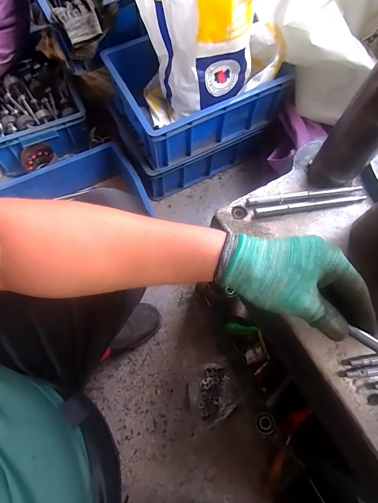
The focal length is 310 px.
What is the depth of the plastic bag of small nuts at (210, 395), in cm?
73.4
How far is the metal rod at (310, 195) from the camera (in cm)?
44.2
